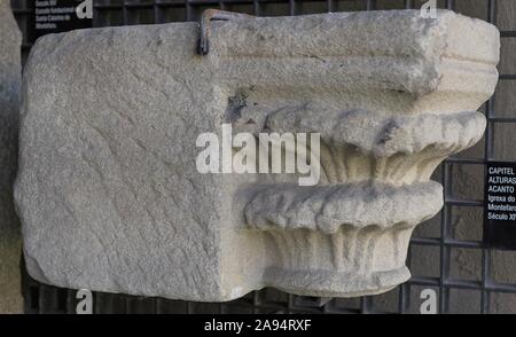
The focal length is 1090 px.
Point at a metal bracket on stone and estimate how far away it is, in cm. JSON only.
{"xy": [206, 25], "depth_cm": 120.0}
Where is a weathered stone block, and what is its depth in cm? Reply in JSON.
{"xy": [250, 83], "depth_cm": 118.7}
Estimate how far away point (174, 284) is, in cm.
123.5
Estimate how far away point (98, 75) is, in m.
1.269
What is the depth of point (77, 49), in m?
1.286
